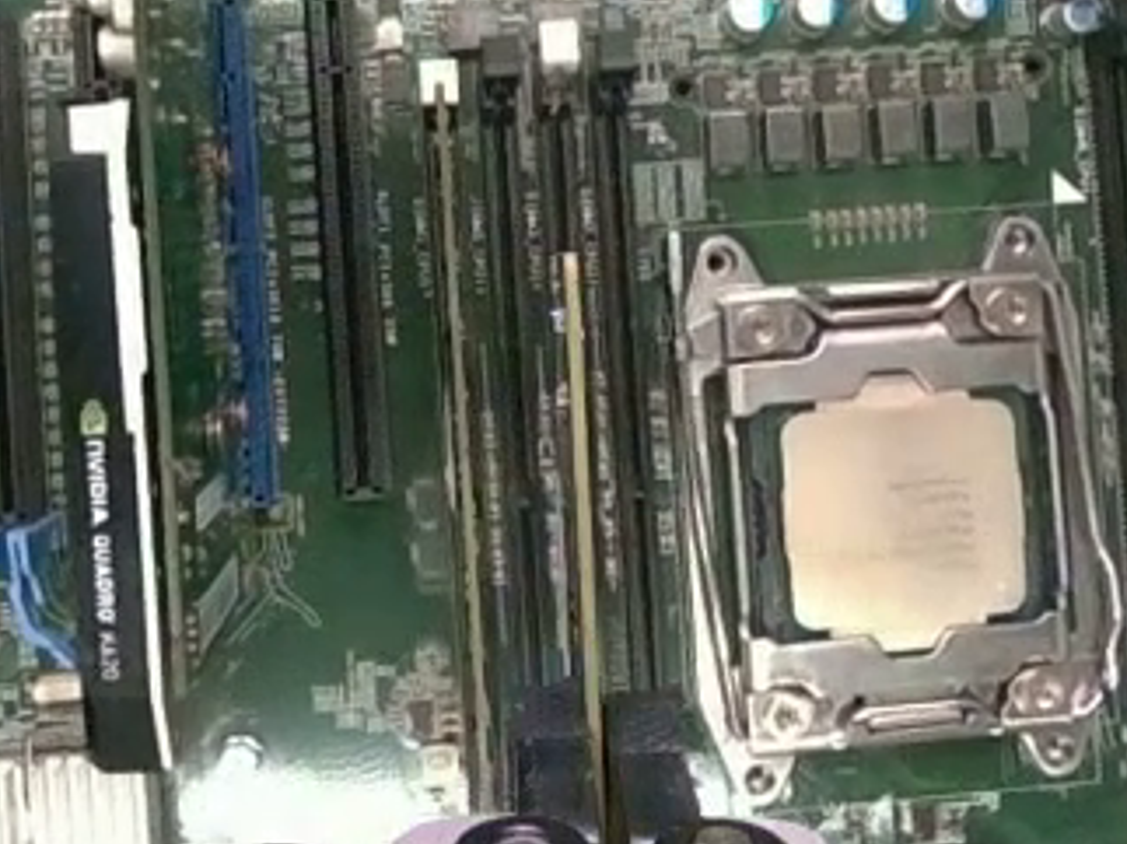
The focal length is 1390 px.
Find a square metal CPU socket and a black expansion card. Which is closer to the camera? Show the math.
Square metal CPU socket: at (901, 520), depth ≈ 24.7 cm
Black expansion card: at (113, 414), depth ≈ 18.0 cm
Depths: 18.0 < 24.7
Closer to the camera: black expansion card
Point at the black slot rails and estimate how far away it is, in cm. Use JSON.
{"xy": [509, 414], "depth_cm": 25.0}
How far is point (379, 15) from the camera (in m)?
0.253
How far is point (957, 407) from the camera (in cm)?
24.9
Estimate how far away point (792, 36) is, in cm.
25.6
